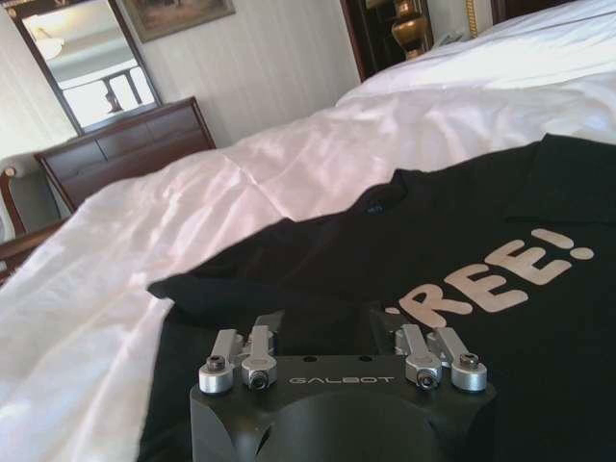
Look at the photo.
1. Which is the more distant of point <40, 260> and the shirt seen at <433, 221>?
point <40, 260>
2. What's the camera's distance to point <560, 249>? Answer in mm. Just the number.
277
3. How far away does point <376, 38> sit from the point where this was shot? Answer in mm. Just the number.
3396
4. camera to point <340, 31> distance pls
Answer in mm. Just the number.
3506
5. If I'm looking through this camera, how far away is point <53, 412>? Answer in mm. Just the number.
286
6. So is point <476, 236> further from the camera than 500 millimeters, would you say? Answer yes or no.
no
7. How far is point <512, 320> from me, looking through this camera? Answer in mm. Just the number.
235
